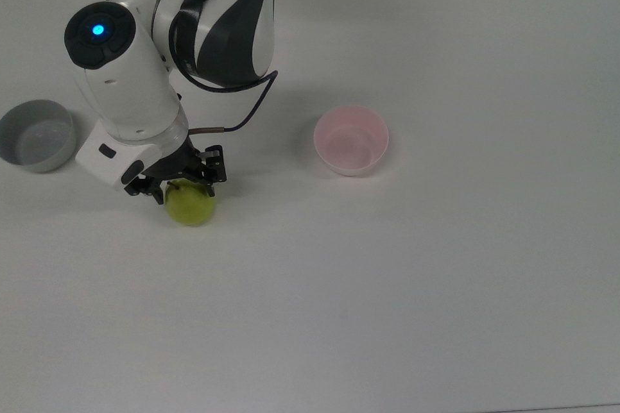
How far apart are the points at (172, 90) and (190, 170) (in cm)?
15.9
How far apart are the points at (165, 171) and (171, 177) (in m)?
0.07
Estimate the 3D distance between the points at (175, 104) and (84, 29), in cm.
13.1
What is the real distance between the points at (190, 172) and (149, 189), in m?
0.07
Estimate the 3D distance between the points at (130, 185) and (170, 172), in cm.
9.0
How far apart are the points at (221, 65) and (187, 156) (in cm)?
17.1
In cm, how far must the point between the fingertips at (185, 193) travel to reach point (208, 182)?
6.3
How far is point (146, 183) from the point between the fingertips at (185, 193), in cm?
6.5
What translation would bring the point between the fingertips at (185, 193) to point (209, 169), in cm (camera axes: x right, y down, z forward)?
4.5, -3.6, -3.3
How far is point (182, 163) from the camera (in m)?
0.72
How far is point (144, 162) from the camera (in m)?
0.66
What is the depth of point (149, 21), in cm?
59.1
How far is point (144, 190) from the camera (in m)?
0.80
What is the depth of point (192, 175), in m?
0.78
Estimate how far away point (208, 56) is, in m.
0.60
